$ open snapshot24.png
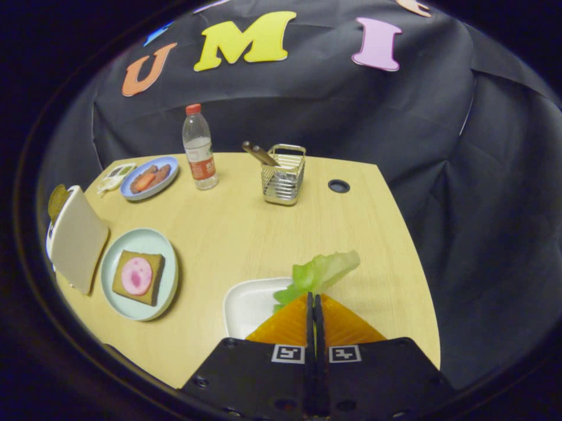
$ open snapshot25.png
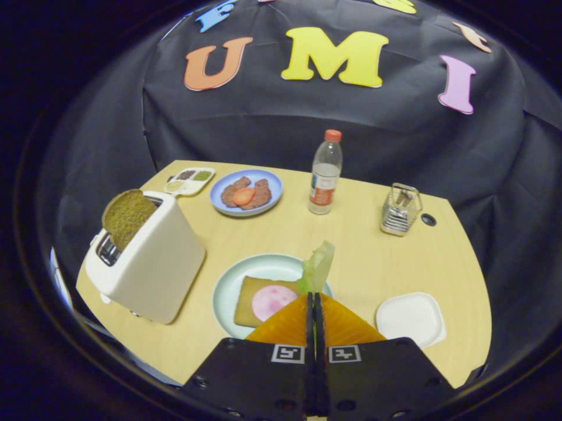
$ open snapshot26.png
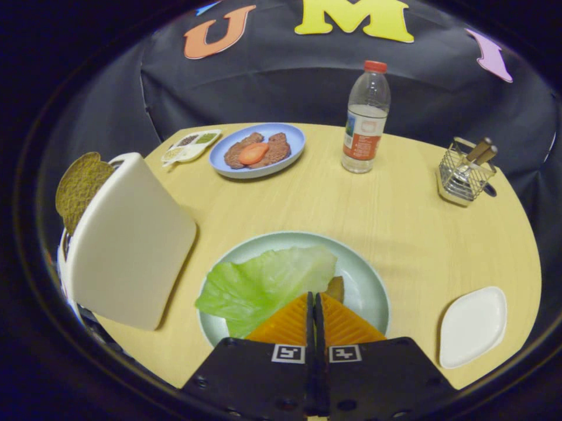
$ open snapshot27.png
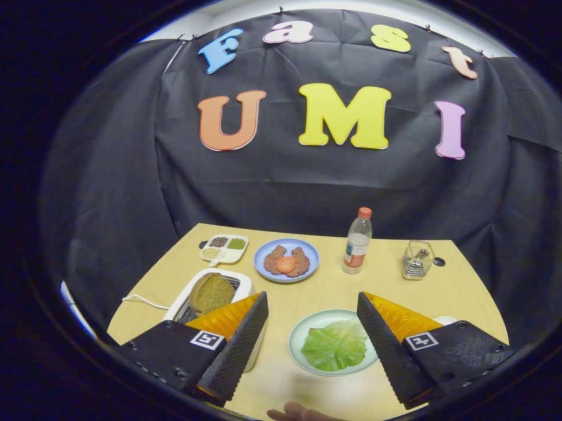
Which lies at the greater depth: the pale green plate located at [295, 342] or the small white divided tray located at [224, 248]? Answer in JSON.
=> {"estimate": "small white divided tray"}
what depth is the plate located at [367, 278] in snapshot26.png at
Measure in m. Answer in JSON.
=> {"estimate_m": 0.169}
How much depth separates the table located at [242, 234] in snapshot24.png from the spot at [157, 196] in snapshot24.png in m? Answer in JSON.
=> {"estimate_m": 0.089}
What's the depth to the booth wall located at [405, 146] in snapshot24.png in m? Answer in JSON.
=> {"estimate_m": 0.584}
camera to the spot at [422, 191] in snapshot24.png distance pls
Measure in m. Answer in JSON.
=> {"estimate_m": 0.663}
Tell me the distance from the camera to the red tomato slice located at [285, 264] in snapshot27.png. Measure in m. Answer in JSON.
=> {"estimate_m": 0.527}
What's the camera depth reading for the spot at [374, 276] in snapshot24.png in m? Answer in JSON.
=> {"estimate_m": 0.266}
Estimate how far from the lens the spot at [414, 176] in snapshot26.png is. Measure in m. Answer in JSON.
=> {"estimate_m": 0.294}
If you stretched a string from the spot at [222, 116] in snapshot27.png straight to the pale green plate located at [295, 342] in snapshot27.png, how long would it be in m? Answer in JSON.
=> {"estimate_m": 0.932}
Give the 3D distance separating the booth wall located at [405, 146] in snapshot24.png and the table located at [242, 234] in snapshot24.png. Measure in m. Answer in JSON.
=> {"estimate_m": 0.696}
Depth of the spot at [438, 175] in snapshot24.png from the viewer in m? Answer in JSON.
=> {"estimate_m": 0.583}
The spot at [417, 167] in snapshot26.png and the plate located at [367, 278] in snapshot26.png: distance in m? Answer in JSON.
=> {"estimate_m": 0.305}
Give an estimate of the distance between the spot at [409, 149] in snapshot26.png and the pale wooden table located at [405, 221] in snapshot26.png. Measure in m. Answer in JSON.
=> {"estimate_m": 0.258}
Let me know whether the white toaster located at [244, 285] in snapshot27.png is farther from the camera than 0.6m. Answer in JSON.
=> {"estimate": false}
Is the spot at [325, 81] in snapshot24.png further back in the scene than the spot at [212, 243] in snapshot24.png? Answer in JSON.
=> {"estimate": true}
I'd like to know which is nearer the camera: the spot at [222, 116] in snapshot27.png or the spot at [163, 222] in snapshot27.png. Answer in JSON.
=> {"estimate": "spot at [222, 116] in snapshot27.png"}
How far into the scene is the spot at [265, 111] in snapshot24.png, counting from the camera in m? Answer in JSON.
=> {"estimate_m": 0.580}
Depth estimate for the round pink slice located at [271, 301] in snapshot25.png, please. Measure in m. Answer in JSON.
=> {"estimate_m": 0.260}
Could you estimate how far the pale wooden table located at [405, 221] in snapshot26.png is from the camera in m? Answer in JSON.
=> {"estimate_m": 0.233}
